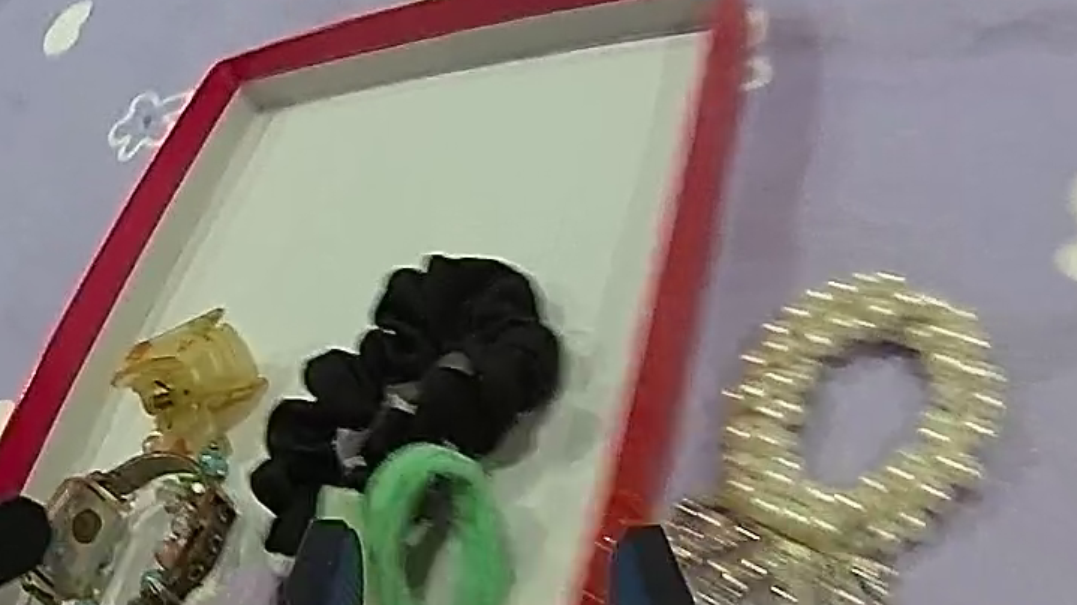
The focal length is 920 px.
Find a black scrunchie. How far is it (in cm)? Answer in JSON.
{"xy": [454, 360], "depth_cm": 21.1}
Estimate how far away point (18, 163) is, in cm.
42.1
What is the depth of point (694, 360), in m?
0.203
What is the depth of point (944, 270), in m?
0.186
